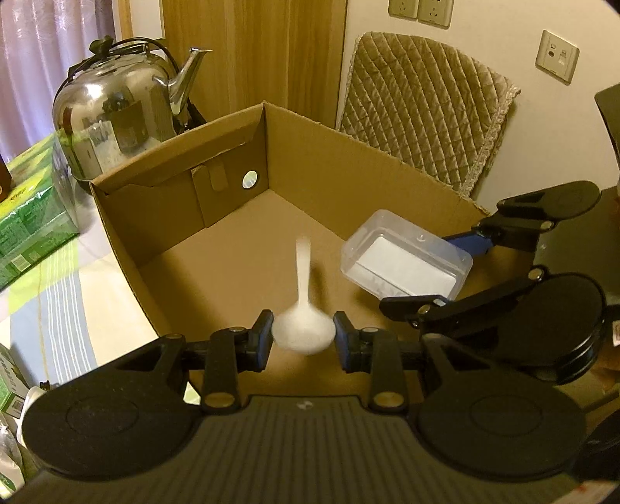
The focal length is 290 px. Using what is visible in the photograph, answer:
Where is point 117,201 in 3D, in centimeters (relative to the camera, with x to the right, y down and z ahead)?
(-18.0, -4.5, 23.4)

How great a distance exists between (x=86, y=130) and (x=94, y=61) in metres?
0.125

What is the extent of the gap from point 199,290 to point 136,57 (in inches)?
14.56

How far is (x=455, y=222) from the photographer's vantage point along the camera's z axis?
0.695 ft

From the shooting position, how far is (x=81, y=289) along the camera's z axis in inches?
10.85

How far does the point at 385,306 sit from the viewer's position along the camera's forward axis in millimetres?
179

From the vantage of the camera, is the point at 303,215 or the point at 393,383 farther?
the point at 303,215

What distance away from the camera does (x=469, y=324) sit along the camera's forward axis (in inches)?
4.40

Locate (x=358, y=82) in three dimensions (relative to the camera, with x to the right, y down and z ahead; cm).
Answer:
(13.8, -42.5, 65.3)

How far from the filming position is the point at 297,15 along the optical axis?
0.536m

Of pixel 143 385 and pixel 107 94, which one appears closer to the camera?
pixel 143 385

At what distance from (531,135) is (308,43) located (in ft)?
1.913

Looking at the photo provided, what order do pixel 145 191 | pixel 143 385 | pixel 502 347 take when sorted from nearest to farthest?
1. pixel 143 385
2. pixel 502 347
3. pixel 145 191

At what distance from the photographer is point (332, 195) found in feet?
1.025

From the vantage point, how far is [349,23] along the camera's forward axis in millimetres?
628

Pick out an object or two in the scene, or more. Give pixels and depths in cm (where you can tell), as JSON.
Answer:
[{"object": "open cardboard box", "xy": [232, 240], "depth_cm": 33.5}, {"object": "white spoon", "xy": [303, 310]}]

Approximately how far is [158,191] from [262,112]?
0.145 m

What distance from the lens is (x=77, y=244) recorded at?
320mm
